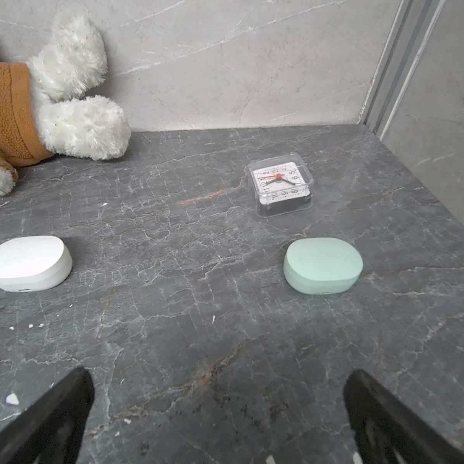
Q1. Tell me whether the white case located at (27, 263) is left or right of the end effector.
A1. left

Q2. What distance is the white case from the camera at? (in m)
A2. roughly 0.203 metres

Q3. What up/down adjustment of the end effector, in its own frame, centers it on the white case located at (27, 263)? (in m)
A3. down by 0.023 metres

